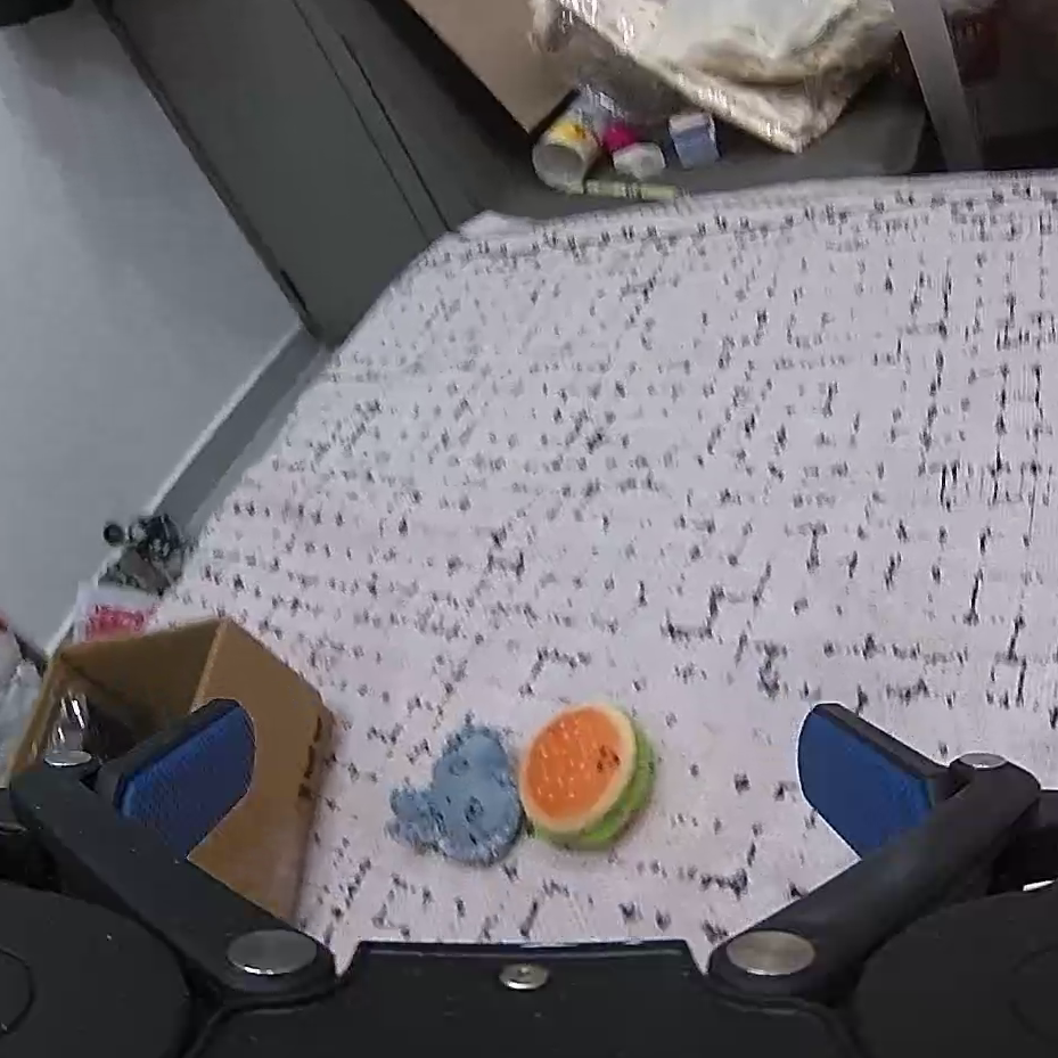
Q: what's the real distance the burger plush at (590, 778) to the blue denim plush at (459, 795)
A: 6.8 cm
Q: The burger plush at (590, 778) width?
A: 5.4 cm
